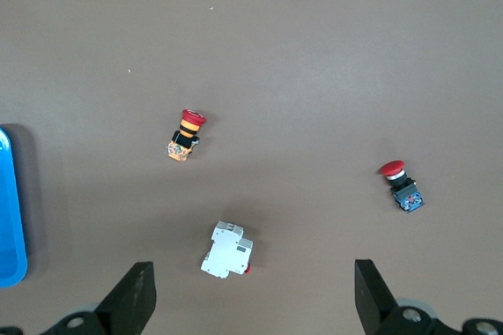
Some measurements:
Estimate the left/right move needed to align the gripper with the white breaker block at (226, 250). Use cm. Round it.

6 centimeters left

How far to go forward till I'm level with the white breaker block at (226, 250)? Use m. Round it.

approximately 0.35 meters

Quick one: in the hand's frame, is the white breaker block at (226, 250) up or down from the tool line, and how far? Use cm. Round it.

15 centimeters down

